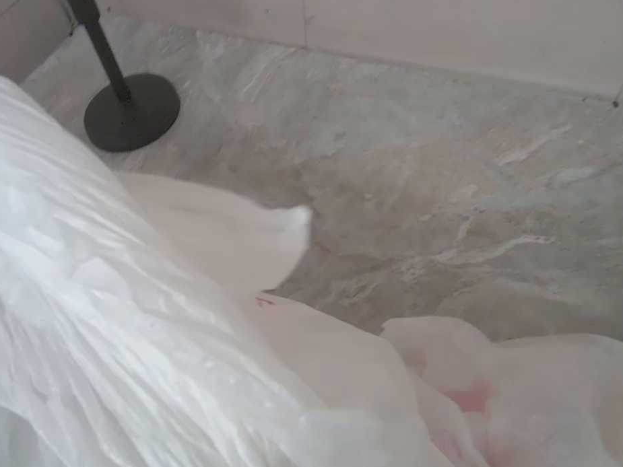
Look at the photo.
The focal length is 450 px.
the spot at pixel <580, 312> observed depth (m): 0.347
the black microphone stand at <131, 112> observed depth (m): 0.521
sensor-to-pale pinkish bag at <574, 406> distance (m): 0.207
